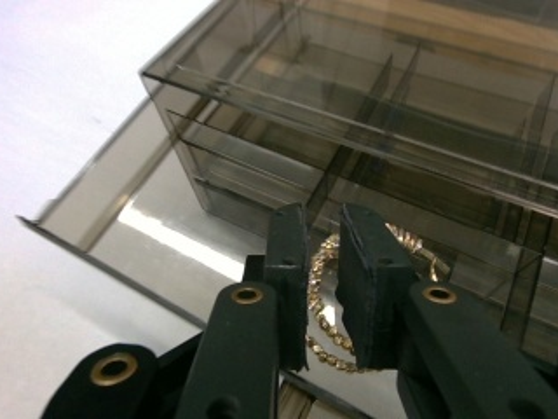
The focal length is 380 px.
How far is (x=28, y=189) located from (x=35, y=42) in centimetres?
16.9

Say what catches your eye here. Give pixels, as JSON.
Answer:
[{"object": "gold chain bracelet", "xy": [314, 285]}]

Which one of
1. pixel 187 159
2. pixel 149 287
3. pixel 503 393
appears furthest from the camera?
pixel 149 287

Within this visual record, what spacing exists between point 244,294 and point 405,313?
1.17 inches

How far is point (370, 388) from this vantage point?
17.7 centimetres

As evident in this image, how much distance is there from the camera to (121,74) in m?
0.311

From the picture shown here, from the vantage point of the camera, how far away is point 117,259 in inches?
8.81

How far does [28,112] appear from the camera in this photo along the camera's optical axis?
0.296m

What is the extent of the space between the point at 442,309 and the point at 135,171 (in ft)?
0.763

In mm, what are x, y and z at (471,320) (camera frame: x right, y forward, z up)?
(32, 61, -18)

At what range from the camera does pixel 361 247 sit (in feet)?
0.269

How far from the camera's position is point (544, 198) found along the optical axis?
4.20 inches

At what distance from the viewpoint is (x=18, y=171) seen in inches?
10.43

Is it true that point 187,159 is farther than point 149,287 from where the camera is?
No

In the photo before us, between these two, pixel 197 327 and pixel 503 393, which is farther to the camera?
pixel 197 327

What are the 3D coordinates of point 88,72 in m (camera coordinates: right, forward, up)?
(-0.157, 0.315, 0.113)

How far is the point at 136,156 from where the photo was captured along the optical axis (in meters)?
0.262

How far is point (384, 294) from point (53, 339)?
19.6cm
